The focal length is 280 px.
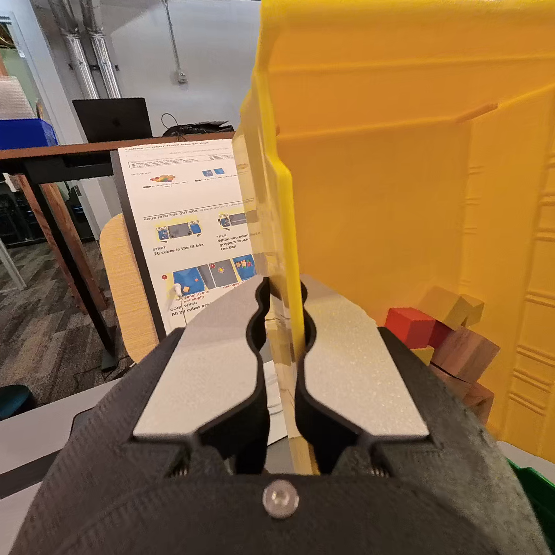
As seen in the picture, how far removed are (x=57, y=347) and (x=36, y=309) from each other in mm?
993

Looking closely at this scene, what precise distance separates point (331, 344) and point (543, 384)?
0.22 metres

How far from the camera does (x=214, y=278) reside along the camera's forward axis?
1.301 ft

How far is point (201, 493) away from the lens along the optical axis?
0.154ft

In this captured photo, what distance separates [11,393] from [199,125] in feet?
5.92

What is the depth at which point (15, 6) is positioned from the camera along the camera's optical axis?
277.8 centimetres

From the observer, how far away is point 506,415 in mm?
225

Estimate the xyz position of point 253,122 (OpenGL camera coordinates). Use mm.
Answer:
(-8, 54, -105)

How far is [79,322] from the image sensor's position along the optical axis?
2.38 meters

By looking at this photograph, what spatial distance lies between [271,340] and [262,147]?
0.10 m

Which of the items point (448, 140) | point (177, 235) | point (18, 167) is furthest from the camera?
point (18, 167)

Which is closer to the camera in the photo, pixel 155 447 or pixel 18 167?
pixel 155 447

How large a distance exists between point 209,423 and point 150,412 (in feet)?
0.05

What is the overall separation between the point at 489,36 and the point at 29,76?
13.765 ft

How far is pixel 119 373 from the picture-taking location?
1.59 meters

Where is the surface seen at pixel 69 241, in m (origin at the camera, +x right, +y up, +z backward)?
(-1.607, 0.263, -2.270)

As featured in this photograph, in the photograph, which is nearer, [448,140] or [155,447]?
[155,447]

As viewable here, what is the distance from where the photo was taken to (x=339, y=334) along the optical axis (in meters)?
0.09

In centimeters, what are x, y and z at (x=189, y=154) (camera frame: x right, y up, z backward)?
(-16.2, 22.4, -55.1)

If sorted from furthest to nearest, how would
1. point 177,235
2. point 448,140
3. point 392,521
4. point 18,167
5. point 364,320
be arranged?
1. point 18,167
2. point 177,235
3. point 448,140
4. point 364,320
5. point 392,521

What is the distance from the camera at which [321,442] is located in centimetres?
6.8

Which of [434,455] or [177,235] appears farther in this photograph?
[177,235]

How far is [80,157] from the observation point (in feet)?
4.56
